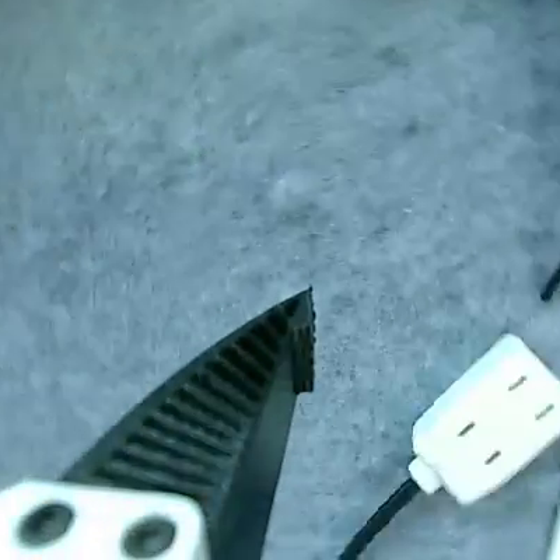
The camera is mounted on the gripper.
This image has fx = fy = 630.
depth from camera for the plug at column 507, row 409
Its depth is about 19.9 centimeters.

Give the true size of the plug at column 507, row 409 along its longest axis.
It's 5.6 centimeters long.

